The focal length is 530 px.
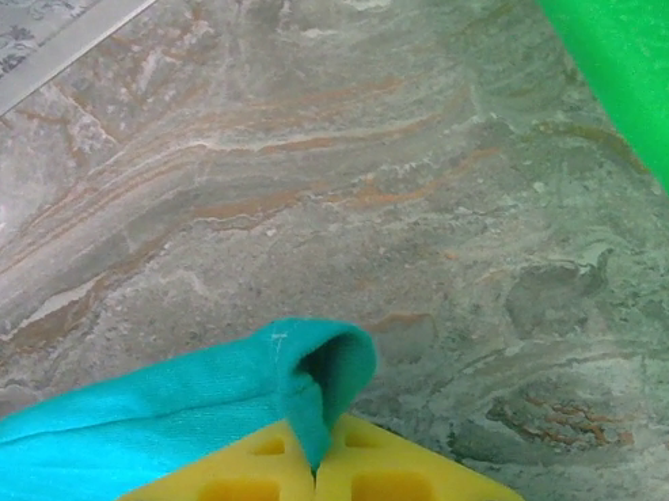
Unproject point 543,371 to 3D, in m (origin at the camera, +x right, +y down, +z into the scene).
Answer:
(0.066, 0.038, 0.170)

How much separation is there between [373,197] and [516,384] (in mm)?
79

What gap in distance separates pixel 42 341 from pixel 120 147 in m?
0.099

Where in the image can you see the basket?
[633, 69]

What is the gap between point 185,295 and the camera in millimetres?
218

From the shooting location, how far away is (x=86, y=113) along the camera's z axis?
0.247m

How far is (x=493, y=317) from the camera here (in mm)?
176

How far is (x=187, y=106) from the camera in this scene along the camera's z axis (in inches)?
8.91

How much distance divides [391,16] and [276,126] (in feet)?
0.197

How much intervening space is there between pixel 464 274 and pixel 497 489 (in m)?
0.118

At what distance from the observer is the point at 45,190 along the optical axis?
0.251 metres

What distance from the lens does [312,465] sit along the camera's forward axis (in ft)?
0.243

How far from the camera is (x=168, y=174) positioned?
22.6 cm

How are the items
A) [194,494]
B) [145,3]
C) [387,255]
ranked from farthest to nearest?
[145,3] → [387,255] → [194,494]

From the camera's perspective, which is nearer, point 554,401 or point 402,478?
point 402,478

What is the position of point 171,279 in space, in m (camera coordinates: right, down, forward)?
(-0.069, 0.012, 0.221)

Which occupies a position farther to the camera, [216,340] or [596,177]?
[216,340]

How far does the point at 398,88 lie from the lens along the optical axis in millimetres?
195
